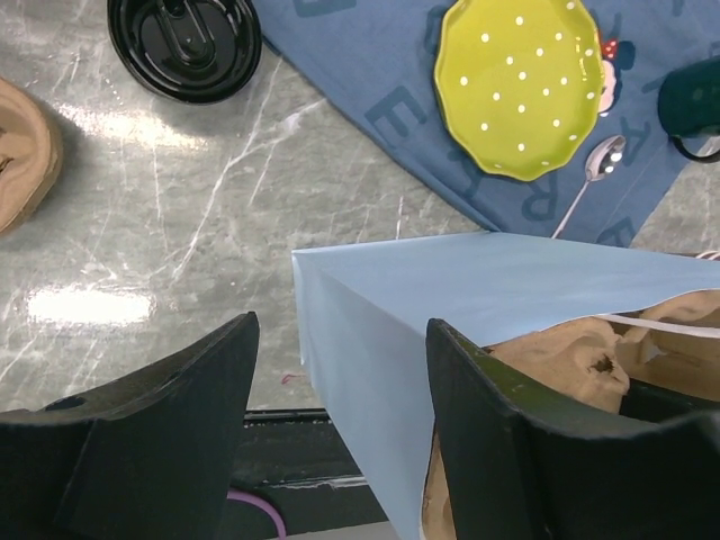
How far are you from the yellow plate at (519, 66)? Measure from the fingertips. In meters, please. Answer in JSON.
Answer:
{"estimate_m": 0.397}
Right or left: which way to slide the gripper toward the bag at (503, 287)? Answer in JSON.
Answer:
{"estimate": "right"}
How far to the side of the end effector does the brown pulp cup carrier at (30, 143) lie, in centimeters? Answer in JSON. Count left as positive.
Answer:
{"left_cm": 21.8}
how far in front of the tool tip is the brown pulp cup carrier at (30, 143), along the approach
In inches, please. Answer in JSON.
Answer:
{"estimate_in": 6.7}
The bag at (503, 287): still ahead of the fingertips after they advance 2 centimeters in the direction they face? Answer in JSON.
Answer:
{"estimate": true}
